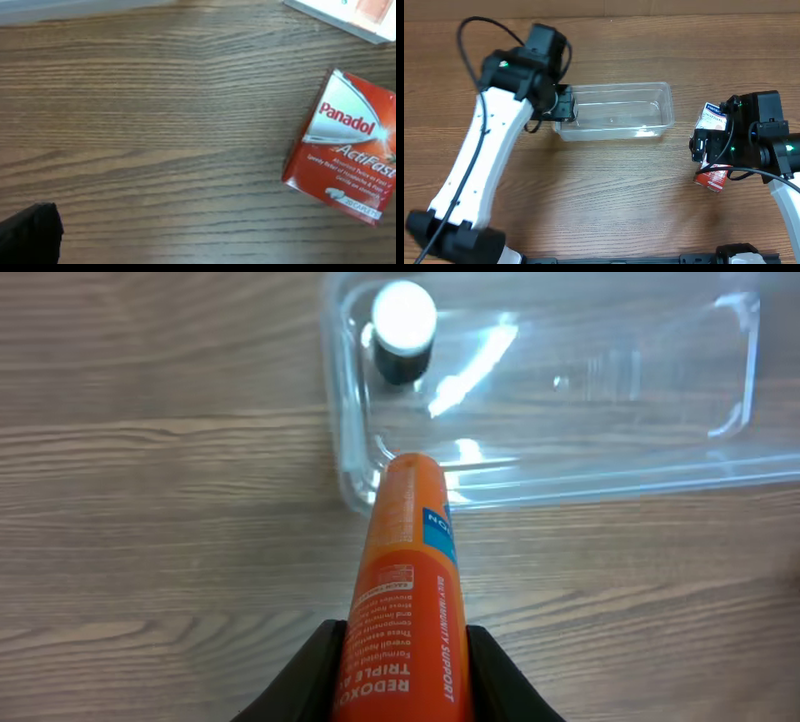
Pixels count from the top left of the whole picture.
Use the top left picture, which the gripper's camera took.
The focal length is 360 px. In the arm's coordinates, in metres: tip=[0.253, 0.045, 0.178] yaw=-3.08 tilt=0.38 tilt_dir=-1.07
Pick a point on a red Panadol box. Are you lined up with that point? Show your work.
Red Panadol box: pixel (357, 145)
Going straight down, the gripper lands at: (269, 115)
Offset right in the image ≈ 0.059 m
Offset up in the image ≈ -0.013 m
Image right, in the arm's axes = (cos(yaw), sin(yaw)) = (cos(-3.08), sin(-3.08)) = (-0.998, -0.062)
Image up, in the arm's axes = (-sin(yaw), cos(yaw)) = (0.062, -0.998)
Move = offset right · image right + offset up · image up = 0.059 · (-0.998, -0.062) + (-0.013) · (0.062, -0.998) = (-0.060, 0.009) m
New position = tip + move = (0.253, 0.045) + (-0.060, 0.009) = (0.193, 0.054) m
Length of the move = √((-0.060)² + 0.009²) = 0.061 m
Lined up (within 0.02 m)? 0.061 ≥ 0.02, so no
